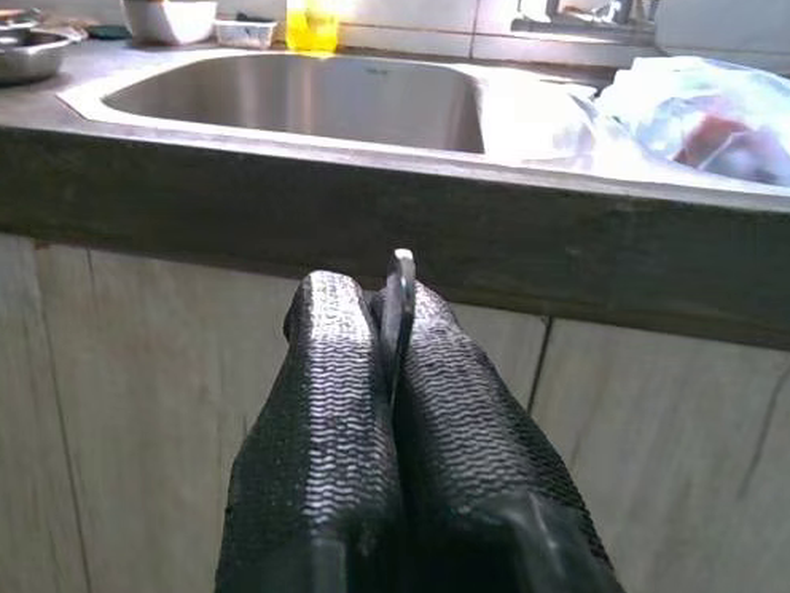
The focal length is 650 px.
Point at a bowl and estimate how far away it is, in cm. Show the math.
Pixel: (174, 23)
Edges: (127, 19), (212, 24)
Span in pixels = √((212 - 127)² + (24 - 19)²) = 85 px
Physical span ≈ 11.3 cm
Distance = focal length · physical span / span in pixels = 650 · 11.3 / 85 = 86.4 cm
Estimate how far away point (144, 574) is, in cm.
65.1
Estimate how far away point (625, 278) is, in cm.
38.0
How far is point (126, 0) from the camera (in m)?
0.846
